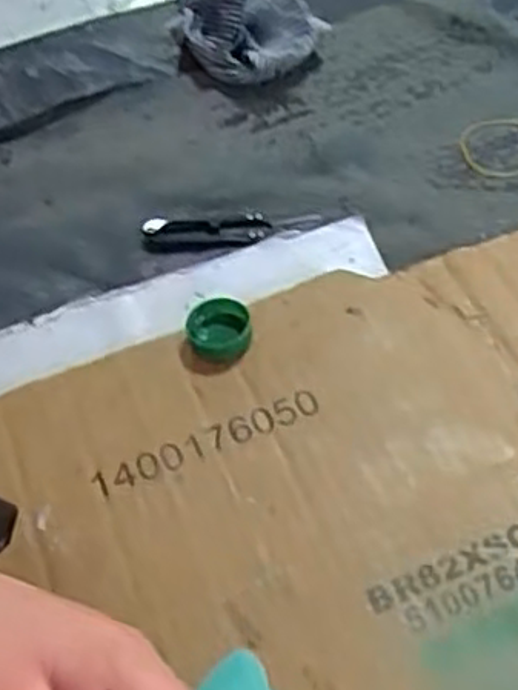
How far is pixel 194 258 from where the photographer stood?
20.59 inches

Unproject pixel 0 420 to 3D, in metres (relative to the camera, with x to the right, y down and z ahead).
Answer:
(-0.123, 0.036, 0.455)

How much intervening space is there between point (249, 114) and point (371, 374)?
23.5 cm

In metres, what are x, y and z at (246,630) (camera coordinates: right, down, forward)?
(-0.005, 0.113, 0.376)

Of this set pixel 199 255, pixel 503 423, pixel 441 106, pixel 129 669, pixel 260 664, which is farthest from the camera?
pixel 441 106

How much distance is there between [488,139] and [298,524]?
0.931 ft

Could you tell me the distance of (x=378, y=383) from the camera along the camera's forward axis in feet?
1.447

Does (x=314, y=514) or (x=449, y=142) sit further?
(x=449, y=142)

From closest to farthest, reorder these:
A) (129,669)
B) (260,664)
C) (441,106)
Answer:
(129,669) < (260,664) < (441,106)

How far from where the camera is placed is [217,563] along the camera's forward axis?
0.391 m

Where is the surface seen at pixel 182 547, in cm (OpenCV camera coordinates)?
(-3.2, 8.5, 39.8)

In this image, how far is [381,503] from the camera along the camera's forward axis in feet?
1.325

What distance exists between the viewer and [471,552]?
385 mm

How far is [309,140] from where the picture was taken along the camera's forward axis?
1.914ft

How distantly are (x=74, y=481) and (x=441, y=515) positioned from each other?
0.162 meters

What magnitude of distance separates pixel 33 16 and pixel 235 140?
223mm

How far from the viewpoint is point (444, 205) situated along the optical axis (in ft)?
1.730

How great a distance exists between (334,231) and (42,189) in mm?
178

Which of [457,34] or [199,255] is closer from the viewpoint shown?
[199,255]

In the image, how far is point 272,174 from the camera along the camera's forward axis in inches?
22.20

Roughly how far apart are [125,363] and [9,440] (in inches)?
2.55

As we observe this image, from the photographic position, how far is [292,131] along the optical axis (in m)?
0.586

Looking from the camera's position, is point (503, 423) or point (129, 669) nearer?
point (129, 669)
